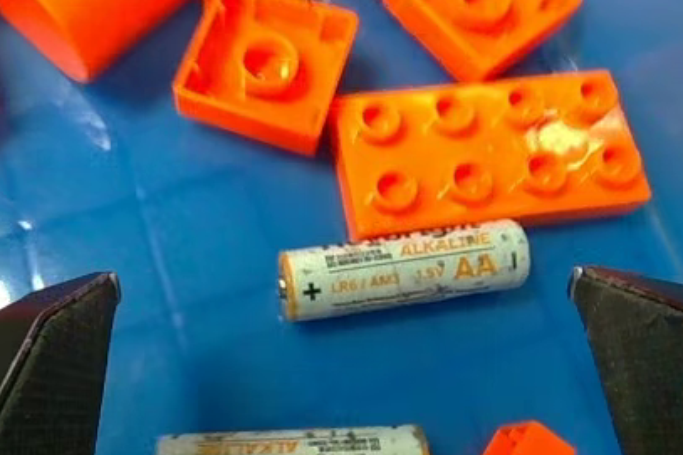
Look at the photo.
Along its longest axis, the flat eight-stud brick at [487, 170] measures 6.2 cm.
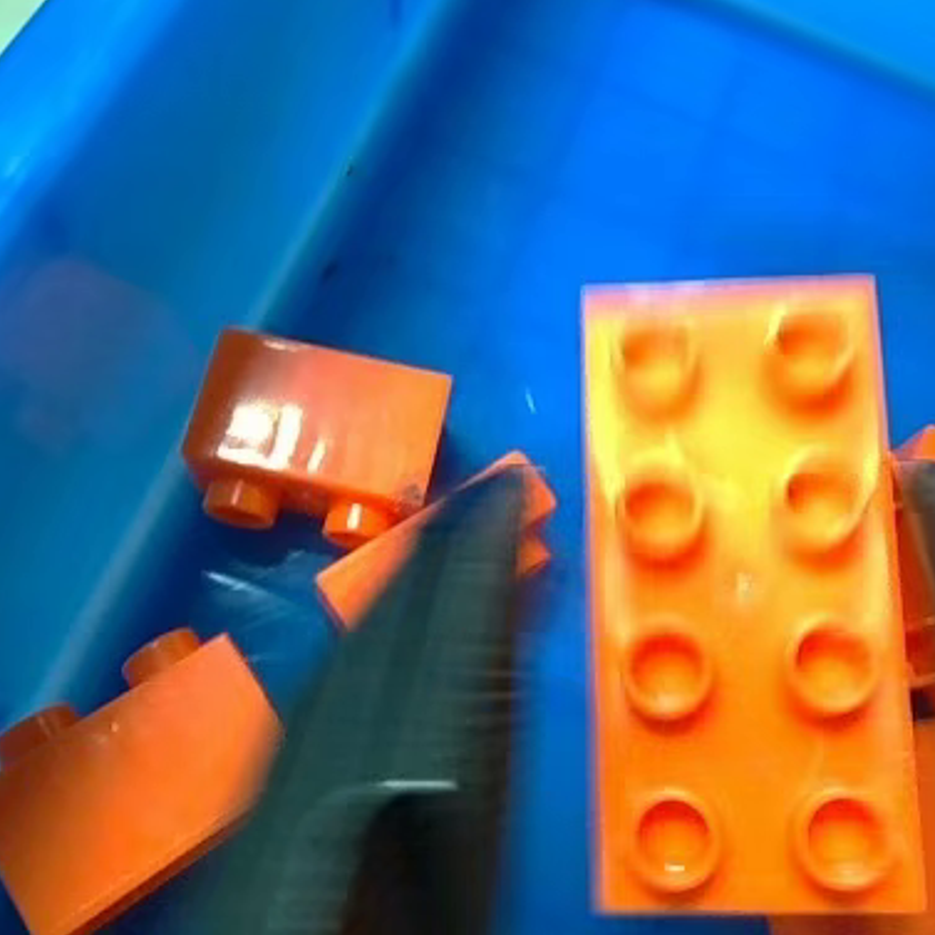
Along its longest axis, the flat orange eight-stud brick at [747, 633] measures 6.2 cm.
